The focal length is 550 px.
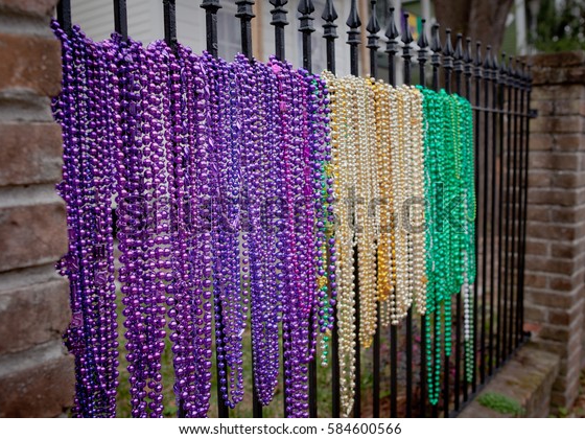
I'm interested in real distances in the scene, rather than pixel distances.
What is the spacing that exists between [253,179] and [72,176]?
56cm

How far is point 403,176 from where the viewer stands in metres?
2.31

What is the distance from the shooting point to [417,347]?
13.4 ft

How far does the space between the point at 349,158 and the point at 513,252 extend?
211cm

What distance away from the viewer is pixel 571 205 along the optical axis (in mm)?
3808

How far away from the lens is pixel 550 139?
3835 millimetres

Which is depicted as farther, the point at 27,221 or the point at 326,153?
the point at 326,153

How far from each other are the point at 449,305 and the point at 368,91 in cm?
128

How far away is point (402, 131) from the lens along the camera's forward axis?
7.53ft

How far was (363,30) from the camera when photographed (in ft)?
29.0

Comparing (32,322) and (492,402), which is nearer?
(32,322)

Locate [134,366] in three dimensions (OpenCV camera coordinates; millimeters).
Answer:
(-424, 393, 1468)

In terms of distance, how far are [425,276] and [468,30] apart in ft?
13.1

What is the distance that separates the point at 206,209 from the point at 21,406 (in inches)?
29.0

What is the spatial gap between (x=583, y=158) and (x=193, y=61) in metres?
3.31

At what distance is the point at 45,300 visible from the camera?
3.32 feet

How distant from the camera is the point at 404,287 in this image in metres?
2.39

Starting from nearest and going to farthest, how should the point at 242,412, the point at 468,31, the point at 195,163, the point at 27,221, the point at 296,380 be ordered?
the point at 27,221 → the point at 195,163 → the point at 296,380 → the point at 242,412 → the point at 468,31

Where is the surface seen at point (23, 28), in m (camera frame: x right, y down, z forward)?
(-0.48, -0.34, 0.97)

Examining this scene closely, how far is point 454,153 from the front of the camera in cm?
263

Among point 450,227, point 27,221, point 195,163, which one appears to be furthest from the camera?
point 450,227

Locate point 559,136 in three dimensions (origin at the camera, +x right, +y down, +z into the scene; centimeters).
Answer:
(185, -57, 380)

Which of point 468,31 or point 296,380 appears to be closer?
point 296,380
